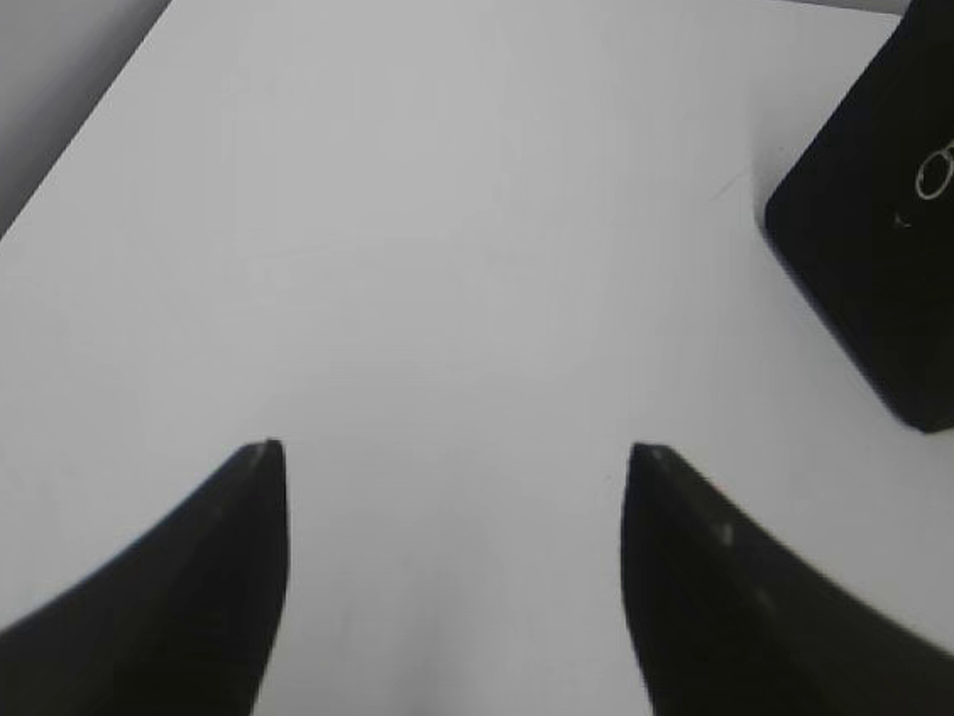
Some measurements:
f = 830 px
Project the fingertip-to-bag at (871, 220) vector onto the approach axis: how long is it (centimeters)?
29.8

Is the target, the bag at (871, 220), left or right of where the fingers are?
right

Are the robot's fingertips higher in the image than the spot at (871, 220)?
no

